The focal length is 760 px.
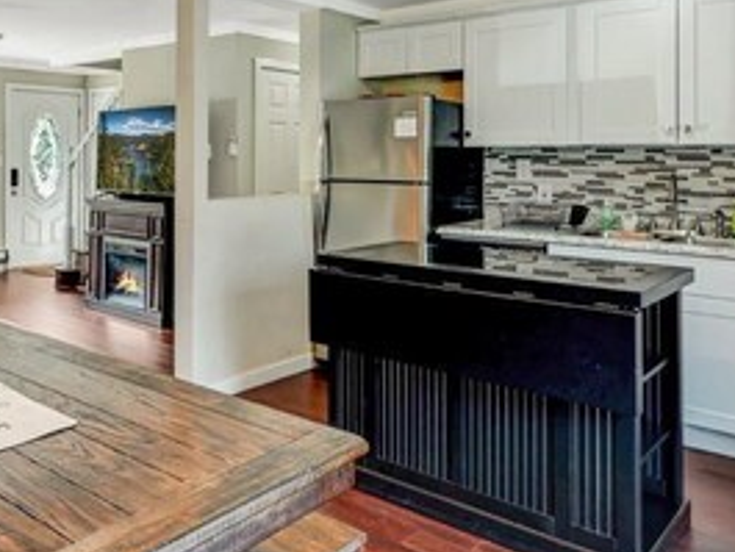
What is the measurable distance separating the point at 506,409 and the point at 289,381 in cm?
209

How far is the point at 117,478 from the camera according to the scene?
1362 millimetres

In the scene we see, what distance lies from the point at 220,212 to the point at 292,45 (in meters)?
2.85

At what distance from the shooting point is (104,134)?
6779 millimetres

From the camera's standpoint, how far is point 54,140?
8.43 m

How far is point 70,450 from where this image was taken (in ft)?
4.79

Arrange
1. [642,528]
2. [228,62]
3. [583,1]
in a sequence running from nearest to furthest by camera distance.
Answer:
1. [642,528]
2. [583,1]
3. [228,62]

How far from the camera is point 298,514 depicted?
1436mm

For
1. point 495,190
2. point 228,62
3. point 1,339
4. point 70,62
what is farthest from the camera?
point 70,62

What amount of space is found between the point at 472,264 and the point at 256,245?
73.2 inches

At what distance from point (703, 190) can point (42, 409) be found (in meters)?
3.71

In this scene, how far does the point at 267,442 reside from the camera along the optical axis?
1559 millimetres

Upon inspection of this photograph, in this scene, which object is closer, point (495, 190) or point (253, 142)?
point (495, 190)

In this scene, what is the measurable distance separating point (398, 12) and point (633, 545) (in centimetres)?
347

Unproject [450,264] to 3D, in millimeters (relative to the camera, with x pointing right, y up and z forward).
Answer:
(276, 58, 2876)

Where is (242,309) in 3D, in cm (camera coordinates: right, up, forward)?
(-74, -17, 440)

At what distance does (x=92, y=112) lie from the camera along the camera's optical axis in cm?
869

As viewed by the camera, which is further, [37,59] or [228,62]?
[37,59]

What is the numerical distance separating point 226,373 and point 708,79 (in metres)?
2.90

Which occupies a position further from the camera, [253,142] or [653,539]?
[253,142]

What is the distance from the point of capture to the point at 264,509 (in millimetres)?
1347

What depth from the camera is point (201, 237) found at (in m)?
3.97

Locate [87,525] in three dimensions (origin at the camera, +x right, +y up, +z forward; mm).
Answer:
(-437, -376, 1189)
